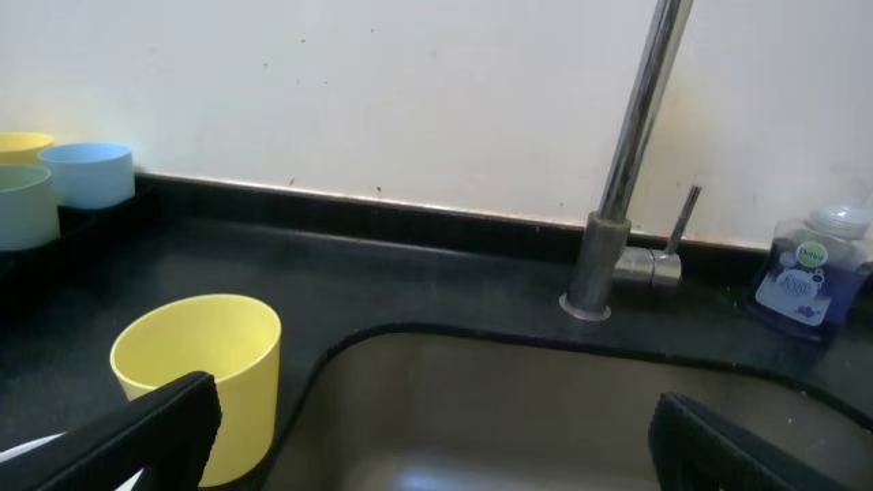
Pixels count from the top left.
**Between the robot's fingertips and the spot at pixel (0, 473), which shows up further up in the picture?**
The robot's fingertips

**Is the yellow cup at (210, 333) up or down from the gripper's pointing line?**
Down

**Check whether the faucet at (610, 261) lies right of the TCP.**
Yes

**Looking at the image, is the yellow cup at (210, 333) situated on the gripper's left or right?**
Left

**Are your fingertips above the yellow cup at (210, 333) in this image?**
No

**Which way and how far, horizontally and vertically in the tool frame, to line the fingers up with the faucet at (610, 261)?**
6.2 inches right / 5.1 inches down

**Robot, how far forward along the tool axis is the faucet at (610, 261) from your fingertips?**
11.6 inches

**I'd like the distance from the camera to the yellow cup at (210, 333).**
10.7 inches

